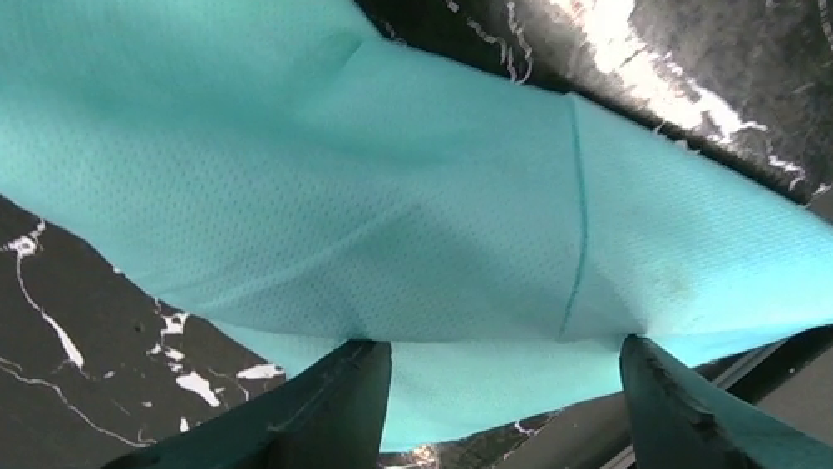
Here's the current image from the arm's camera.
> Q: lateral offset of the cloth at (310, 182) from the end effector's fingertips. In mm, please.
38 to the left
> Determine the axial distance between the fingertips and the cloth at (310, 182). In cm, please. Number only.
1.2
